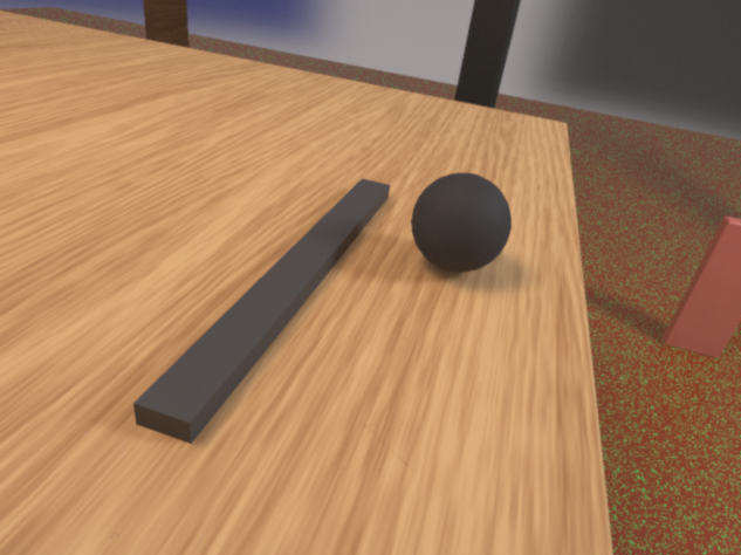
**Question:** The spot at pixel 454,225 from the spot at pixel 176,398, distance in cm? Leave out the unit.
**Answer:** 18.5

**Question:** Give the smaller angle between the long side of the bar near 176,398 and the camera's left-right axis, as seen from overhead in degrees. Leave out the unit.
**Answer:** 73

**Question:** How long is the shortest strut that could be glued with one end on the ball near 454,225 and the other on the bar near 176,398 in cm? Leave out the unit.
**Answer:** 4.1

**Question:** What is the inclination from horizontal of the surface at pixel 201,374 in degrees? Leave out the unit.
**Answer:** 0

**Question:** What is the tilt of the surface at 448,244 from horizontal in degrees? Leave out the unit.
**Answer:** 87

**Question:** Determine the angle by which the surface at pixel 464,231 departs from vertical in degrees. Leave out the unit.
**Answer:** 15

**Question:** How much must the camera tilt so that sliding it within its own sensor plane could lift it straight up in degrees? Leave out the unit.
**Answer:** 31

